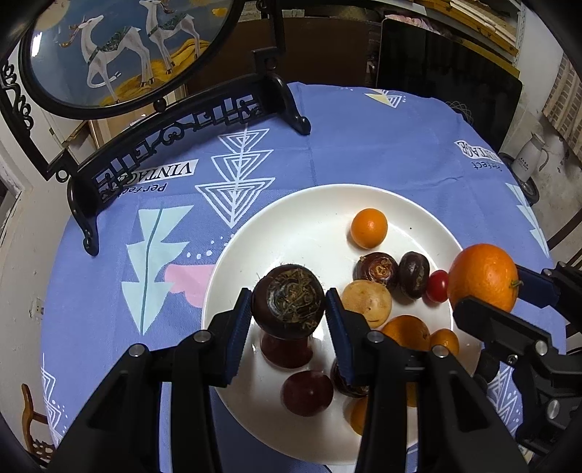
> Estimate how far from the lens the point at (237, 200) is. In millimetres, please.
around 257 millimetres
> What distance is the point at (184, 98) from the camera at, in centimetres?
around 24.1 centimetres
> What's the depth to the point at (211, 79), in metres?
around 0.761 metres
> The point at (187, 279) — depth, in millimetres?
around 209 millimetres
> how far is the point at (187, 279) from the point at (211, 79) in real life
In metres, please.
around 0.955 metres
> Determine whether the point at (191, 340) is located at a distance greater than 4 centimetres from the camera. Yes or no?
yes
